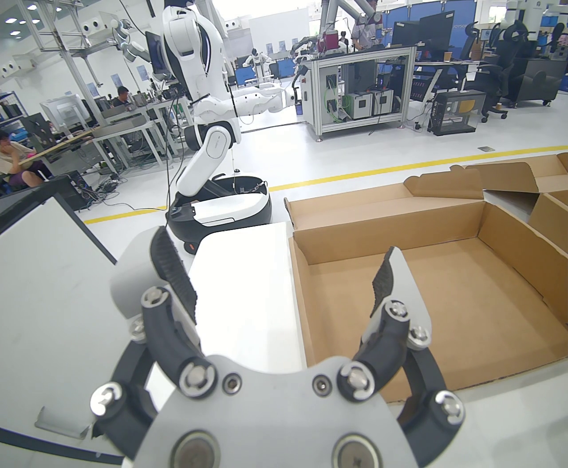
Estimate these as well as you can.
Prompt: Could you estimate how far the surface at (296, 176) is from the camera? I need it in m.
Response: 2.216 metres.

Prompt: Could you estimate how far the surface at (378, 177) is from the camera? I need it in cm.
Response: 193.8 centimetres.

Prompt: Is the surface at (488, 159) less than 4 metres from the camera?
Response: Yes.

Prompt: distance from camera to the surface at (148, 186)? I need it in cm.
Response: 268.5 centimetres.

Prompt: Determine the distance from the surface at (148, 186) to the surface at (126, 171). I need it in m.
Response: 1.016 metres.

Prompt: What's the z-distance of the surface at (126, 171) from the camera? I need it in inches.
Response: 128.8 inches.

